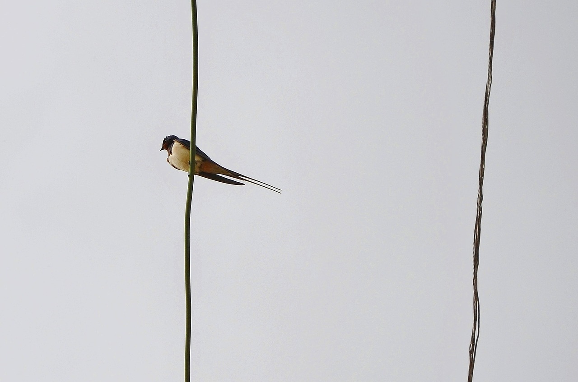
Q: Let me know the depth of the barn swallow. In millimetres, please.
A: 953
